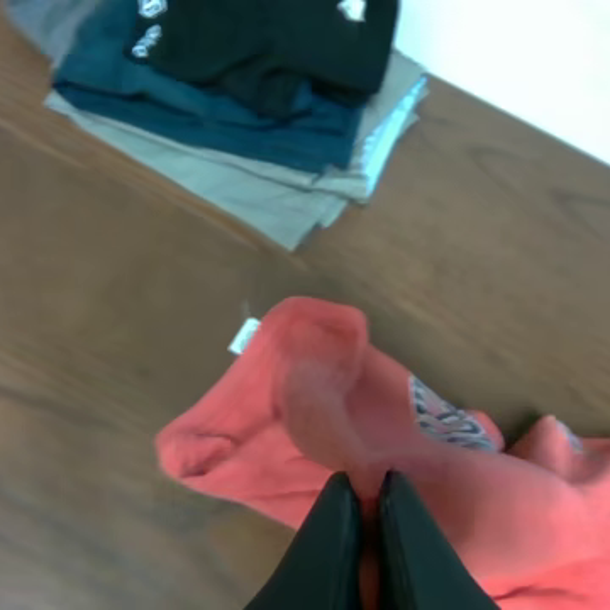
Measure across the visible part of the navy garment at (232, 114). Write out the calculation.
Physical size ≈ 24.6 cm
Opposite edges: (74, 39), (344, 167)
Size in the image = sqrt((344 - 74)^2 + (167 - 39)^2) = 299 px
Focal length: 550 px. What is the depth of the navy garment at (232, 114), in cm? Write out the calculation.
Depth = focal length * physical size / size in the image = 550 * 24.6 / 299 = 45.3 cm
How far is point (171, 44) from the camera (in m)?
0.45
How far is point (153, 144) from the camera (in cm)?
49.0
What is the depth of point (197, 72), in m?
0.46
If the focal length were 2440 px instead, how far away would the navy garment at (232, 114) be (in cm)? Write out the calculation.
Depth = focal length * physical size / size in the image = 2440 * 24.6 / 299 = 200.7 cm
